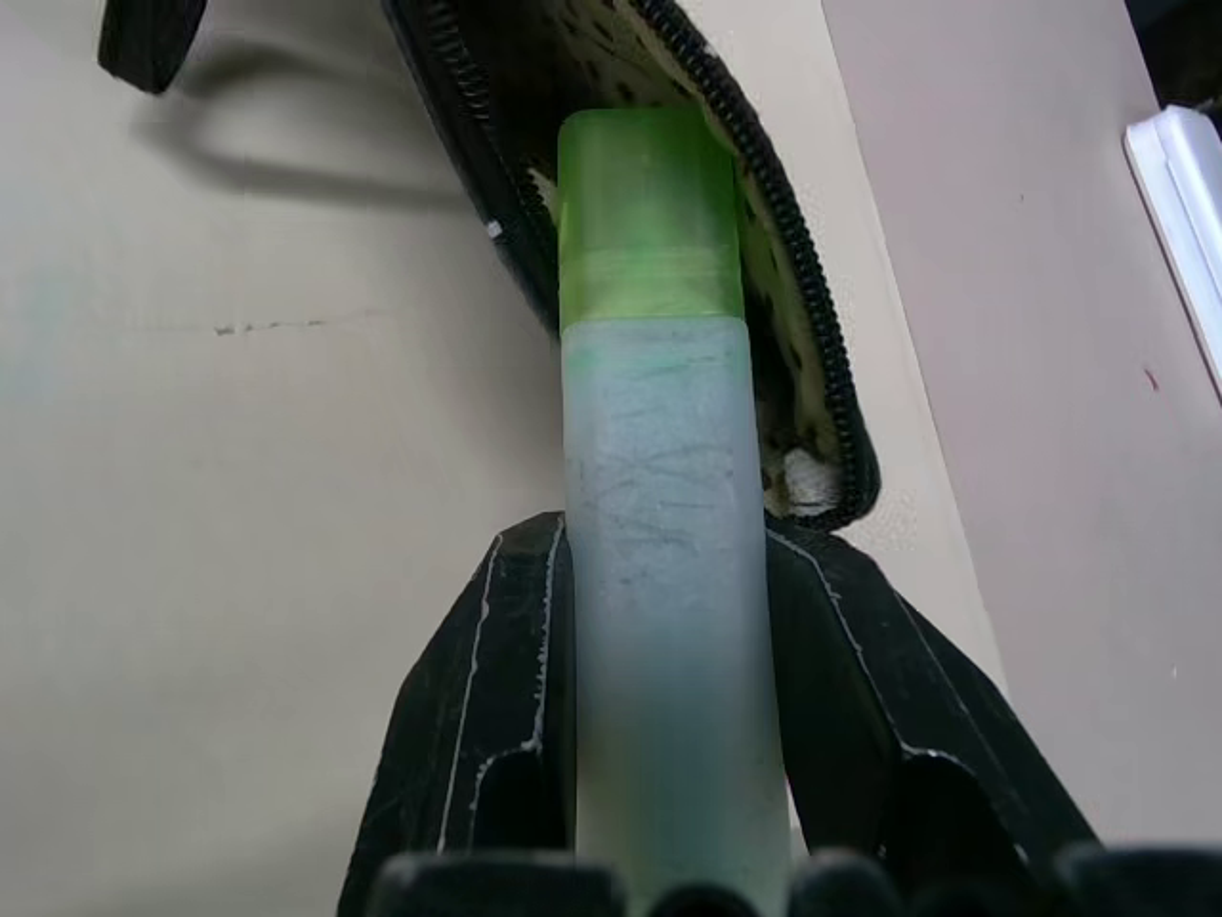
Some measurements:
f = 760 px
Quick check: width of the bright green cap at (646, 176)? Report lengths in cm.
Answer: About 2 centimetres, judging by the image.
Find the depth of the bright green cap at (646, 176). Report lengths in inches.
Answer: 4 inches, roughly.
